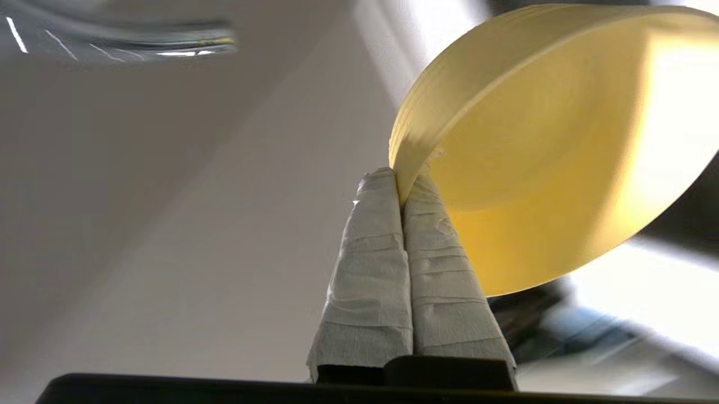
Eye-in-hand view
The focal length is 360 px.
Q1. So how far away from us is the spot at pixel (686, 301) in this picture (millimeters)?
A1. In this image, the depth of the spot at pixel (686, 301) is roughly 301 millimeters.

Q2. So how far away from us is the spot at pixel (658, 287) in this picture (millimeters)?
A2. In this image, the depth of the spot at pixel (658, 287) is roughly 320 millimeters.

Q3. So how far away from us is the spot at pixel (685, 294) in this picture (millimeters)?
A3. In this image, the depth of the spot at pixel (685, 294) is roughly 299 millimeters.

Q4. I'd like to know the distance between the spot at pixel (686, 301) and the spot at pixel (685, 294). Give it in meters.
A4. Measured point to point, the spot at pixel (686, 301) and the spot at pixel (685, 294) are 0.007 meters apart.

